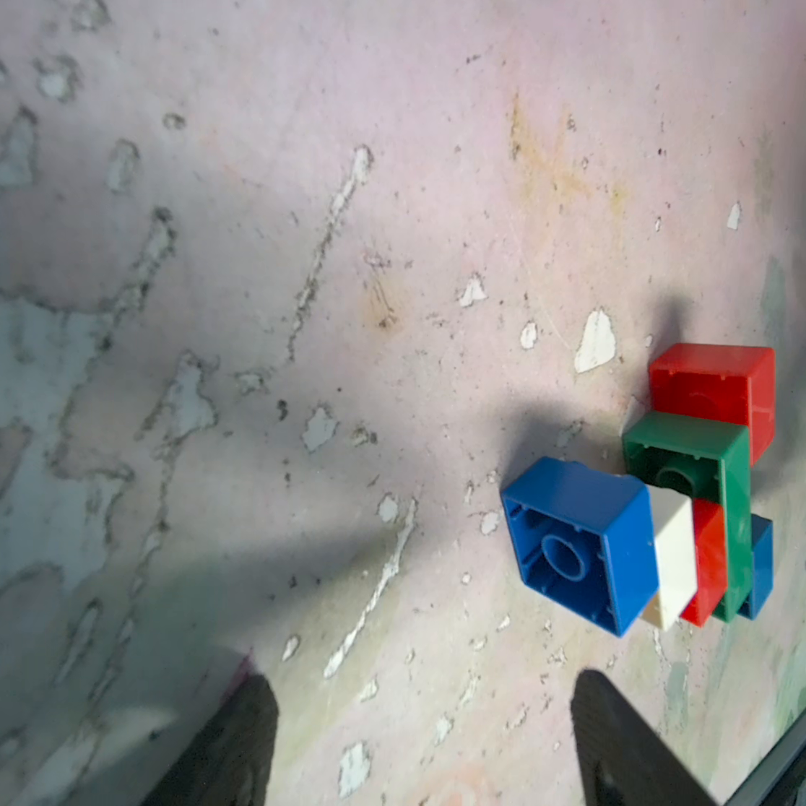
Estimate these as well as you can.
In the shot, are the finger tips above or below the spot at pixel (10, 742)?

above

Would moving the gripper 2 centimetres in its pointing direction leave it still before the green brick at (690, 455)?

yes

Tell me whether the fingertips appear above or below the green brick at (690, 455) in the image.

below

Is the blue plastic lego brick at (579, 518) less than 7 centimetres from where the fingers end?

yes

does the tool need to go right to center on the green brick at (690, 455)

yes

